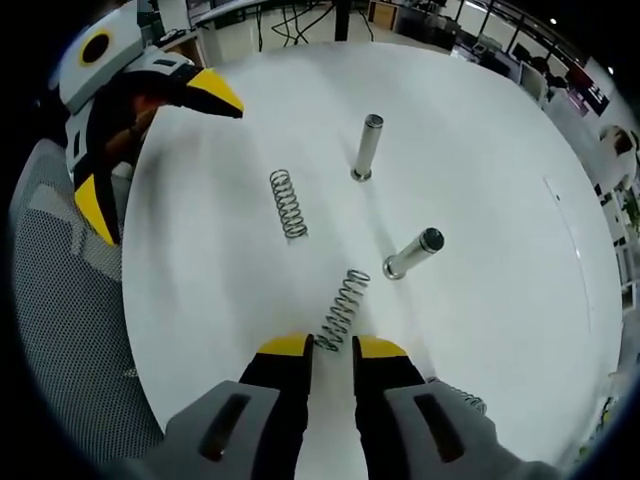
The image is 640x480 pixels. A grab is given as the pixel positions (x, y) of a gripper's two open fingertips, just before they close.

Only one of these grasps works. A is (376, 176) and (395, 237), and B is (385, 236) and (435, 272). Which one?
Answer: B

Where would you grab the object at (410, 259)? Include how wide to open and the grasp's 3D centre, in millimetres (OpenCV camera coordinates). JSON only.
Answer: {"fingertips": [[393, 233], [427, 281]], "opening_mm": 34, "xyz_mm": [47, 8, 112]}

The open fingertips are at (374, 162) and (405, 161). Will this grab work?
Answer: No

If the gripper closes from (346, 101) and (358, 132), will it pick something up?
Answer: No

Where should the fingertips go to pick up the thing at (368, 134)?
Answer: [[351, 133], [385, 172]]

